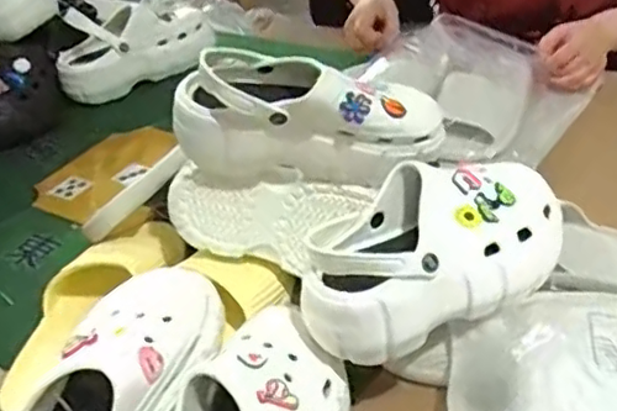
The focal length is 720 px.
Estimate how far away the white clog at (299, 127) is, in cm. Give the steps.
Opposite edges: (173, 107), (445, 140)
True span ≈ 25.6 cm
Span in pixels = √((445 - 173)² + (140 - 107)²) = 274 px
Depth = focal length · true span / span in pixels = 720 · 25.6 / 274 = 67.3 cm
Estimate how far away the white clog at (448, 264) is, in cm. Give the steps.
Opposite edges: (300, 317), (552, 190)
True span ≈ 23.9 cm
Span in pixels = √((552 - 300)² + (317 - 190)²) = 282 px
Depth = focal length · true span / span in pixels = 720 · 23.9 / 282 = 61.0 cm
